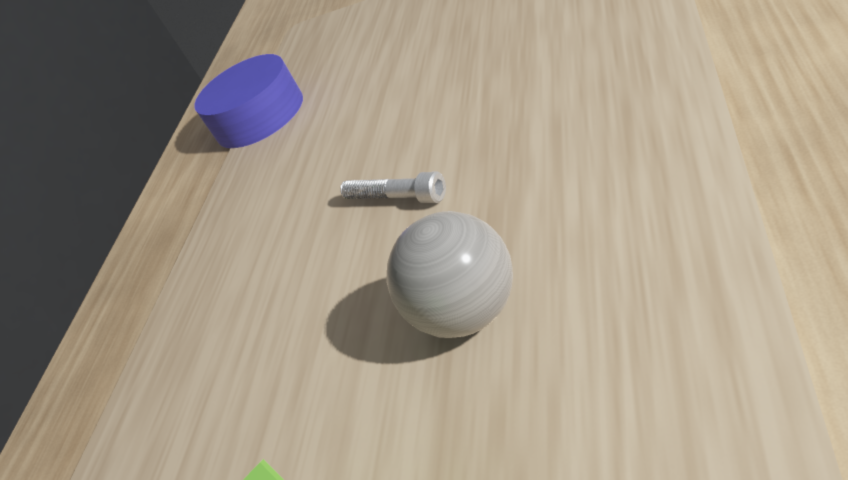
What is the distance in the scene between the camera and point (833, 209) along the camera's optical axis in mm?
226

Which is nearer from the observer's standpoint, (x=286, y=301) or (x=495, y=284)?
(x=495, y=284)

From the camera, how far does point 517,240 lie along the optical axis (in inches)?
10.47

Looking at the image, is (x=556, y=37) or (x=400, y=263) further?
(x=556, y=37)

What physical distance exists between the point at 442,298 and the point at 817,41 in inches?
7.20

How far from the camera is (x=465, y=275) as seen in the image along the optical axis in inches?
8.55

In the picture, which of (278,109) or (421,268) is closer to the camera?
(421,268)

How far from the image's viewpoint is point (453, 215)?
229mm

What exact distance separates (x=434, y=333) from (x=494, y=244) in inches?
1.30

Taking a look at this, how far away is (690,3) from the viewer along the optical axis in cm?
33.2

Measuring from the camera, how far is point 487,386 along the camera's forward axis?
0.225 metres

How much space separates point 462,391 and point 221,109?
22.8cm

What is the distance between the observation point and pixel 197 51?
324.5 centimetres

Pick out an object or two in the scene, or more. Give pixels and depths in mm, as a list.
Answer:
- ball (449,274): 217 mm

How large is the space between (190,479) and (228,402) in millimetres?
29

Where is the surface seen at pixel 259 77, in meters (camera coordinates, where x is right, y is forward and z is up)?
(-0.087, 0.399, 0.086)

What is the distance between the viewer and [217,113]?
38.6cm

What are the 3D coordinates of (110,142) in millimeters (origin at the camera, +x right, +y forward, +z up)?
(-372, 890, 116)
